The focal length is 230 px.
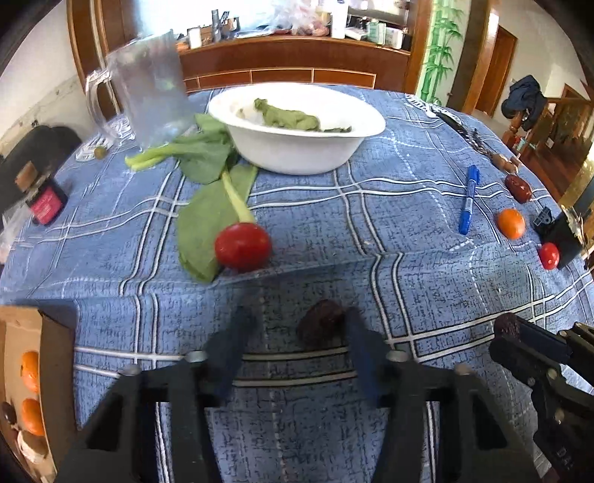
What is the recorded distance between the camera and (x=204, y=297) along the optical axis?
128 mm

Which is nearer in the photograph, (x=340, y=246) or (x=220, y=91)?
(x=340, y=246)

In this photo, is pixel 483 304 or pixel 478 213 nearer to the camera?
pixel 483 304

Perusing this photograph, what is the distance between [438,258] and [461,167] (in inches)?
6.60

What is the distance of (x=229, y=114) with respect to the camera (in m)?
0.154

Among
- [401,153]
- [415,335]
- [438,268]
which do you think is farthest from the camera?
[401,153]

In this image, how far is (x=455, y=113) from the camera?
1.115 ft

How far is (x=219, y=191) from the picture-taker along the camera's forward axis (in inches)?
6.99

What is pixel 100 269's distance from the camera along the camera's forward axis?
12.9cm

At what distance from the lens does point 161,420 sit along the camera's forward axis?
0.272 feet

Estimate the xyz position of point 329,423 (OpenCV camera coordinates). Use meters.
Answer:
(0.016, 0.092, 0.089)

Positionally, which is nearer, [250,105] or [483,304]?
[483,304]

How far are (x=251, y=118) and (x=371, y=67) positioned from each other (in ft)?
2.044

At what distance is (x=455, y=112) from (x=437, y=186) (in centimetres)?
32.3

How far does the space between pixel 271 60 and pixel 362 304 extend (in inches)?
29.12

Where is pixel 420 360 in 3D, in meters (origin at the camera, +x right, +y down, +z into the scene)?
(0.072, 0.068, 0.107)

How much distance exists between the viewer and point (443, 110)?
13.16 inches

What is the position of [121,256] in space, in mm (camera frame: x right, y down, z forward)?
(-135, 10, 139)

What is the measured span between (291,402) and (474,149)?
15.00 inches

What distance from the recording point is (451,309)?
0.407 ft

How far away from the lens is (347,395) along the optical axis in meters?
0.098

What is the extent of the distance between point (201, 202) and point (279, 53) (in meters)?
0.651

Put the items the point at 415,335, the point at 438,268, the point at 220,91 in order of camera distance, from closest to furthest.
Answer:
the point at 415,335
the point at 438,268
the point at 220,91
